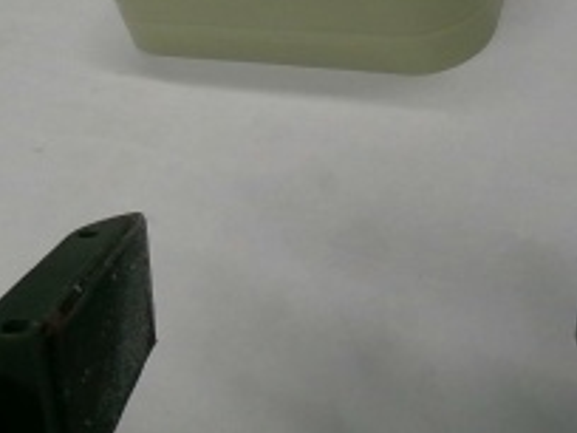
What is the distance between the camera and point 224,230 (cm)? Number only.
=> 15.7
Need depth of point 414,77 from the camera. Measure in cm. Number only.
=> 16.9
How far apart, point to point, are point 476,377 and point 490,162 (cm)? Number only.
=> 5.4
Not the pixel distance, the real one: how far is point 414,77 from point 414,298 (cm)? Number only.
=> 6.8
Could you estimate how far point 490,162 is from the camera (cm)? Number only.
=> 14.6
